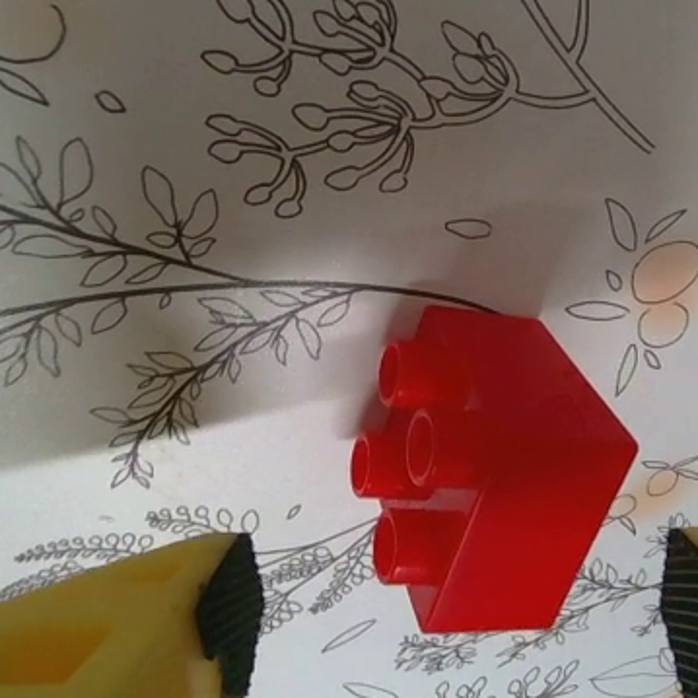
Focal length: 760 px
Determine whether the red lego brick is narrower than 0.6 inches. Yes or no? No.
